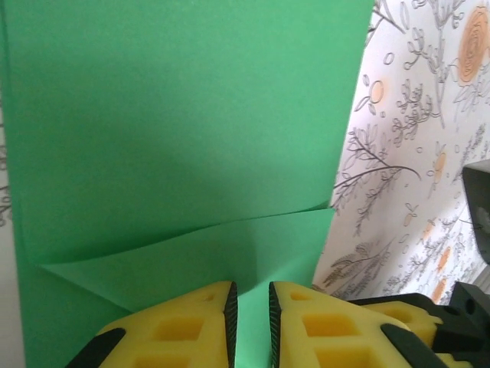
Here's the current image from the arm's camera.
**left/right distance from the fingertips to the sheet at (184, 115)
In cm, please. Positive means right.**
-1.6

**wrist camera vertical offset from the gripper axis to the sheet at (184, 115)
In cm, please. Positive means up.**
+5.6

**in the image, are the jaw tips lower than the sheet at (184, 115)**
yes

